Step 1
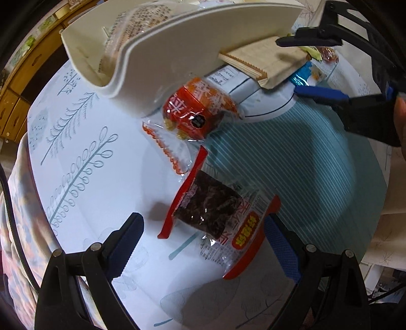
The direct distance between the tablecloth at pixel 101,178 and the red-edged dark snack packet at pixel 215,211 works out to 11.7 cm.
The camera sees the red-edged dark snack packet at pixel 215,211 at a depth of 11.2 cm.
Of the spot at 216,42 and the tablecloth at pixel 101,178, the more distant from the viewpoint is the tablecloth at pixel 101,178.
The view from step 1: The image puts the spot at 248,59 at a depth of 11.8 cm.
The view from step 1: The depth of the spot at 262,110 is 14.6 cm.
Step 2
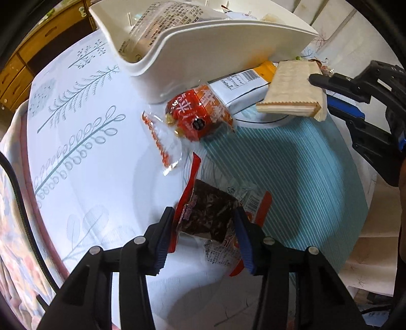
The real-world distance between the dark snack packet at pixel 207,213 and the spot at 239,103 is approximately 11.6 cm.
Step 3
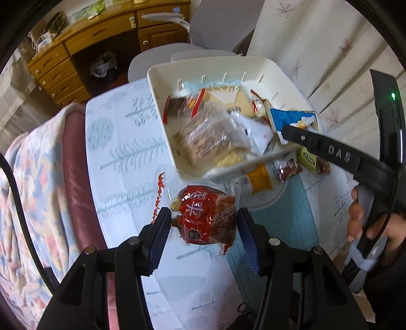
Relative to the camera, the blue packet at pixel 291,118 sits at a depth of 17.1 cm.
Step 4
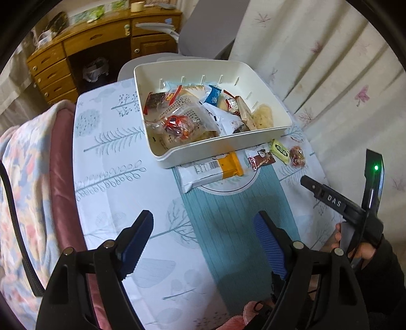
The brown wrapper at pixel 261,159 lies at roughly 34.3 cm from the camera.
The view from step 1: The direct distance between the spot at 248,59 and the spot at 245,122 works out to 6.6 cm.
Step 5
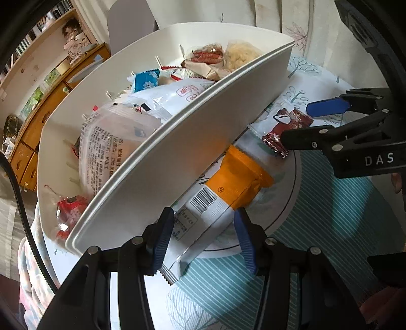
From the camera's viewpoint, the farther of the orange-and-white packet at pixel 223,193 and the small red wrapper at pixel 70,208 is the orange-and-white packet.
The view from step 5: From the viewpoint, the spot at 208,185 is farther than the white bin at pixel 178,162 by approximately 3.9 cm.
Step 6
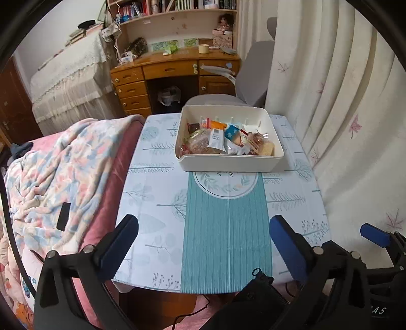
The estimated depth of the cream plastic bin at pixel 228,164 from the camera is 44.0 cm.
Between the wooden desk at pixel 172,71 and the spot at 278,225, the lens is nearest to the spot at 278,225.
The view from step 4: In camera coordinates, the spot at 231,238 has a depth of 27.9 cm.
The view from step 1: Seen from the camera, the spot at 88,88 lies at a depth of 15.7 cm.
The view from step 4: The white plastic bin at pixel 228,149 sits 31.5 cm from the camera.
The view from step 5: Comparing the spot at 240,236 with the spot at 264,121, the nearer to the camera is the spot at 240,236.
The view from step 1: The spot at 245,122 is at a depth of 14.3 cm.
